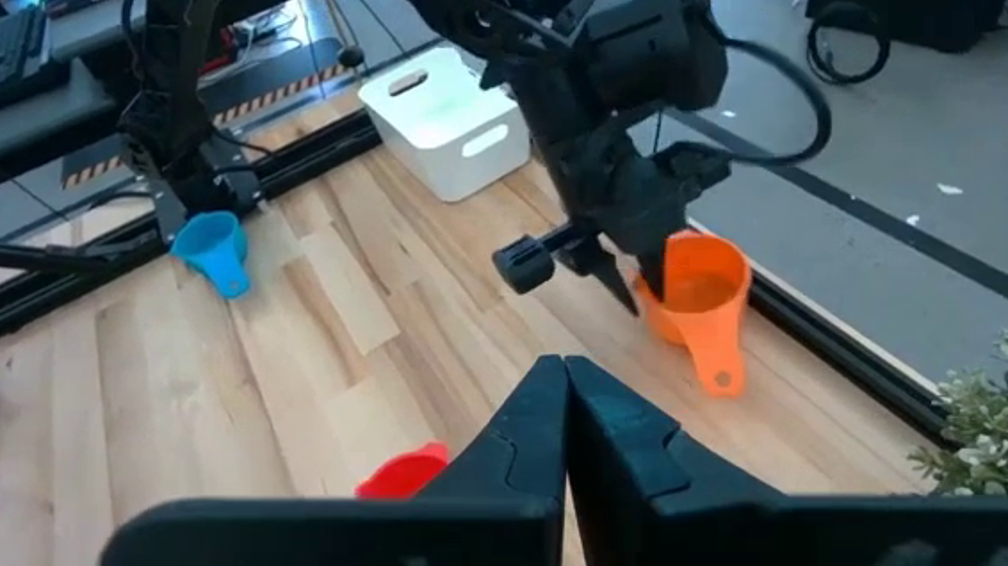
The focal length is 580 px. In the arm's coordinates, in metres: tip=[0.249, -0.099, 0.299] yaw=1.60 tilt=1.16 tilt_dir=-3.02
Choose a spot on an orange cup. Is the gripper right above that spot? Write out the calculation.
Orange cup: at (699, 317)
Where the gripper would land: below the image
Gap right in the image ~ 0.074 m
Gap up in the image ~ 0.205 m
Image right, in the arm's axes = (cos(yaw), sin(yaw)) = (cos(1.60), sin(1.60)) = (-0.029, 1.000)
Image up, in the arm's axes = (-sin(yaw), cos(yaw)) = (-1.000, -0.029)
Move = gap right * image right + gap up * image up = 0.074 * (-0.029, 1.000) + 0.205 * (-1.000, -0.029) = (-0.207, 0.068) m
Goal = tip + move = (0.249, -0.099) + (-0.207, 0.068) = (0.042, -0.031) m
Length of the move = sqrt((-0.207)**2 + 0.068**2) = 0.218 m
Lined up (within 0.02 m)? 0.218 >= 0.02, so no
